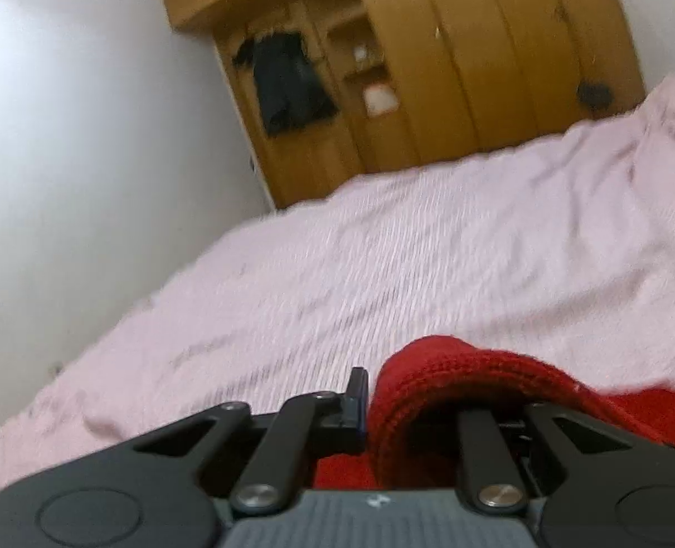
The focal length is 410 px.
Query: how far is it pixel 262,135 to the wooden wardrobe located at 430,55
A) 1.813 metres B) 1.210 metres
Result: A
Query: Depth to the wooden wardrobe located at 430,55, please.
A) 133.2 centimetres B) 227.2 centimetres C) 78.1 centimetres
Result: B
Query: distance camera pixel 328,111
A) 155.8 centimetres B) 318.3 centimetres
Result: B
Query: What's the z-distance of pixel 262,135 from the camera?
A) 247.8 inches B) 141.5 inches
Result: B
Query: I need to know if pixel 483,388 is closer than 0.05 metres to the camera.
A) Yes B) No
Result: B
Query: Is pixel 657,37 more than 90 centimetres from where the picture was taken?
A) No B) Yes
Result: B
